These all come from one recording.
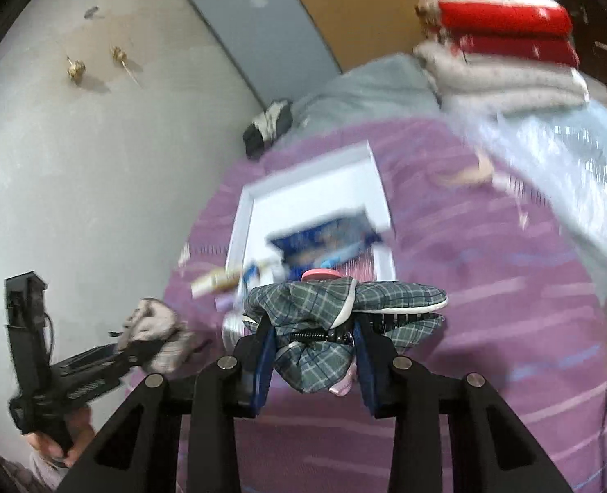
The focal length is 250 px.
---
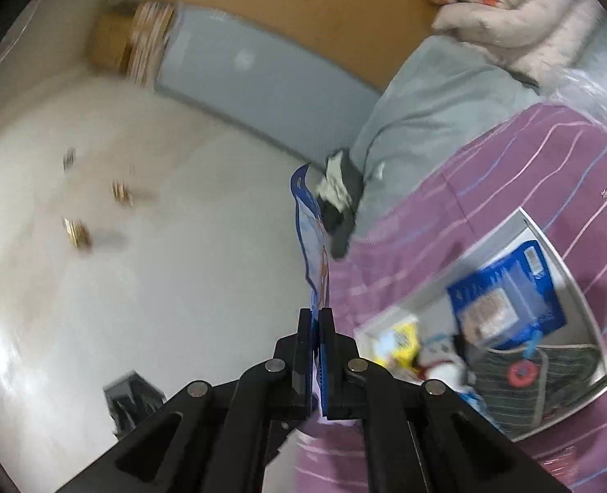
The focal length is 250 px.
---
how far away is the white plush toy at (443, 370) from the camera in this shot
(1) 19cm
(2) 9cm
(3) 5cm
1
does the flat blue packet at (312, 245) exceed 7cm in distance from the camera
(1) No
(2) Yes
2
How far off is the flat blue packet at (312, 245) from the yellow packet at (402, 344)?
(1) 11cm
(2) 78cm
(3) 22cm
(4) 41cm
3
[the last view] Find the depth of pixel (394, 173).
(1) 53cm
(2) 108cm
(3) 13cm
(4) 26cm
1
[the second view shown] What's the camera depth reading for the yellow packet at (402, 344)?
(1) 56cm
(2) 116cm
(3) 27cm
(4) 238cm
3
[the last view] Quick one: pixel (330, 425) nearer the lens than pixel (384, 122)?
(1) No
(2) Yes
2
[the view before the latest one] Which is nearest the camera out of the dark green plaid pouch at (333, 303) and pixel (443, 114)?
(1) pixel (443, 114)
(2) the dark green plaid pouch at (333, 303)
2
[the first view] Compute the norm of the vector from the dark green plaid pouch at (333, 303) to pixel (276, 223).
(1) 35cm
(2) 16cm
1
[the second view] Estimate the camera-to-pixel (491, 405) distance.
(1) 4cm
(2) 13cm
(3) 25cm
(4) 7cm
2
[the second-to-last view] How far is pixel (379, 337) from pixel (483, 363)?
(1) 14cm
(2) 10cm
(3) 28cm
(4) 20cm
1
